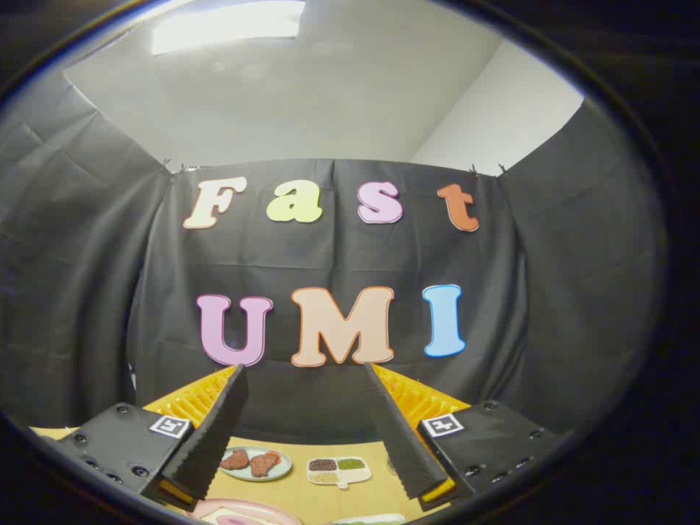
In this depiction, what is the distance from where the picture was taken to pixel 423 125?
160.3 cm

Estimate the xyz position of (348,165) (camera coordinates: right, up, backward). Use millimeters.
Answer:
(9, 493, -979)

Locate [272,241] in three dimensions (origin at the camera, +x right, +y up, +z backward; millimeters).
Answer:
(-283, 90, -842)

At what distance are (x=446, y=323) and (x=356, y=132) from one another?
1.726 metres

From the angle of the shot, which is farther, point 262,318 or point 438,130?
point 438,130

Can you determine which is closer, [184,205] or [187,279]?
[187,279]

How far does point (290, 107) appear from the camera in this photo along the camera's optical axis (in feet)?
4.475

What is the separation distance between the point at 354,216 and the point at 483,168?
3.025 ft

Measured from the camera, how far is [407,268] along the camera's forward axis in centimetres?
82.8

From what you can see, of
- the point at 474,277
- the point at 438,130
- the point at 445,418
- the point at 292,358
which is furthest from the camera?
the point at 438,130

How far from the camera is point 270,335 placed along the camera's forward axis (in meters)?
0.727

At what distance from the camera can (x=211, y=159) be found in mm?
1639

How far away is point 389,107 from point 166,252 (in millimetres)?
1836

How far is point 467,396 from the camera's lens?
0.667m

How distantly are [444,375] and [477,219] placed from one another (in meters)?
0.715

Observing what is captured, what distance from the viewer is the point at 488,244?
0.864 m

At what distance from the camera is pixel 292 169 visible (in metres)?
0.965
